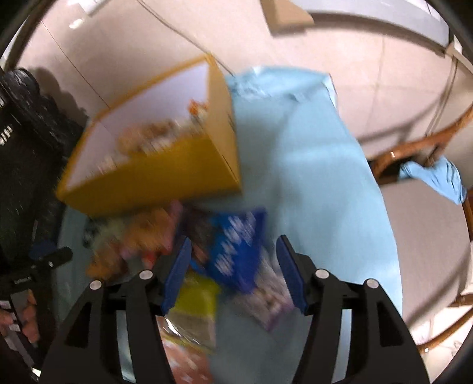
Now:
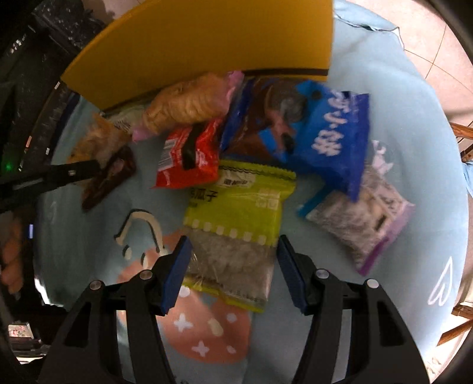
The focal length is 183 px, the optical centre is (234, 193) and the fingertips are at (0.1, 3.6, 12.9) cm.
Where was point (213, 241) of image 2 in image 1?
[181, 318]
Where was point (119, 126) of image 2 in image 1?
[111, 240]
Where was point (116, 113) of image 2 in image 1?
[105, 224]
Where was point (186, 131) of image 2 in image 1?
[153, 255]
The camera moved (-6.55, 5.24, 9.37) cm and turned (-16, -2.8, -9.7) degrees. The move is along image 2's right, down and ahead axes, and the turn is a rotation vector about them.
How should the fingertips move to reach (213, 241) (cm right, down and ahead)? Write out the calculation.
Match in image 1: (181, 318)
Lens distortion: too large to triangulate
Depth by eye: about 12.4 cm
Right of the camera = (x - centre x) * depth / focal length = (213 - 234) * 12.4 / 183 = -1.4 cm
Down from the camera = (y - centre y) * depth / focal length = (241 - 193) * 12.4 / 183 = 3.3 cm
Offset = (right, down, depth) - fingertips = (-1.4, 3.3, 12.4) - (0.1, 3.6, 12.9) = (-1.5, -0.3, -0.5) cm
Would the fingertips close on that exact spot? yes
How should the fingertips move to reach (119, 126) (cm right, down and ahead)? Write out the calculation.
Match in image 1: (111, 240)
Lens distortion: too large to triangulate
Depth by eye: about 19.3 cm
Right of the camera: about -15.1 cm
Down from the camera: about -8.9 cm
Offset = (right, down, depth) - fingertips = (-15.1, -8.9, 19.3) - (0.1, 3.6, 12.9) = (-15.2, -12.5, 6.4) cm
Would the fingertips close on that exact spot? no
